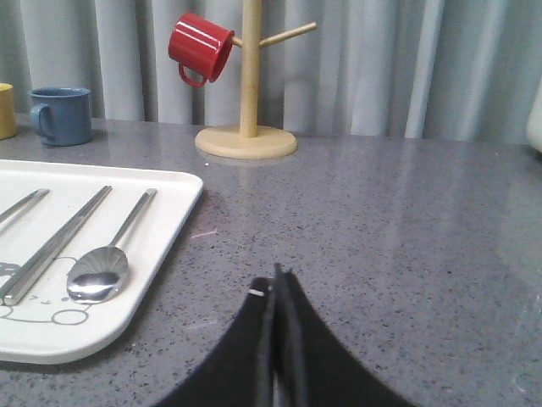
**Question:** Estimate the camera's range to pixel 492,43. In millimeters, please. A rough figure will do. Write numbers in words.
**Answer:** Six hundred thirty millimetres.

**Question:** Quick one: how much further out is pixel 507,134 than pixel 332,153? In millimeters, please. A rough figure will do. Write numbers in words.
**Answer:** Ninety-five millimetres.

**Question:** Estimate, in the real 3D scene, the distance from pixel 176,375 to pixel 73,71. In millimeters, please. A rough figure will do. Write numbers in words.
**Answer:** Six hundred forty-one millimetres.

